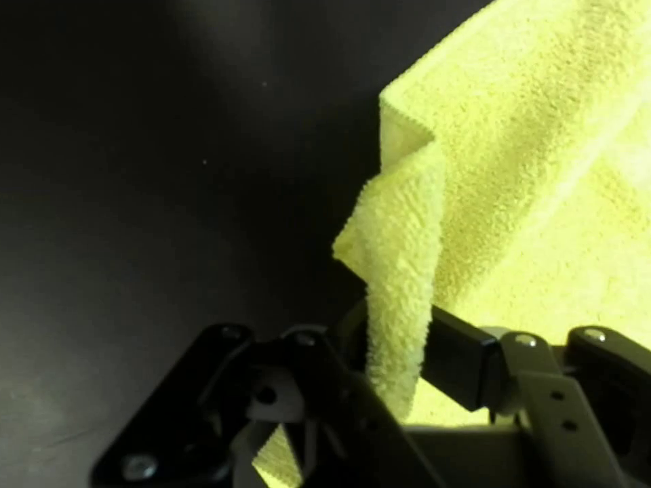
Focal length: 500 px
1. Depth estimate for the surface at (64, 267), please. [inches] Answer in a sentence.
It's roughly 7.0 inches from the lens.
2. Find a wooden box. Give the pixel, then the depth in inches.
I don't see the wooden box anywhere in the frame.
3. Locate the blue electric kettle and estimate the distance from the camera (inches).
I can't see the blue electric kettle here.
